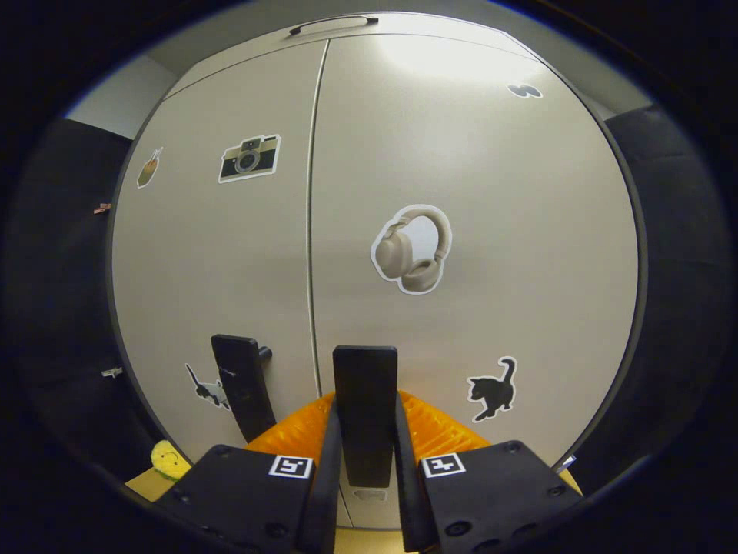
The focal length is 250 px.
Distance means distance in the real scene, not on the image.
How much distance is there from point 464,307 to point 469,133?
4.98 inches

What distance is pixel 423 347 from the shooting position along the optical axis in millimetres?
137

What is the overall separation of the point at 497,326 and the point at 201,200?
0.762 feet

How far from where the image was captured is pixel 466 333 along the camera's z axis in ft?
0.440

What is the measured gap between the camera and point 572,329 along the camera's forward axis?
126 millimetres

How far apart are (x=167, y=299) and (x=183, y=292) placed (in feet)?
0.090

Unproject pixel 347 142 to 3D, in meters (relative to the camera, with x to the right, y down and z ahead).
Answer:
(-0.013, -0.096, 0.134)

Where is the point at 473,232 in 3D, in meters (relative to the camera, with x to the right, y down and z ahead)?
(0.060, -0.029, 0.130)

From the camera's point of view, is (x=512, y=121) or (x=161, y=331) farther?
(x=161, y=331)

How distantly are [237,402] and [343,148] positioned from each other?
19.5 centimetres

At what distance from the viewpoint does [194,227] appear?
152 millimetres

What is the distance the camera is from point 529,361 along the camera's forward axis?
0.131 meters

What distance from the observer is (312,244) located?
142 millimetres

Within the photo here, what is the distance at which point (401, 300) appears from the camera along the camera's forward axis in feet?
0.451

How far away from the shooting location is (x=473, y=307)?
0.437 feet

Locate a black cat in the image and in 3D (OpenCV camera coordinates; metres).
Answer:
[493,389], at (0.084, 0.085, 0.134)
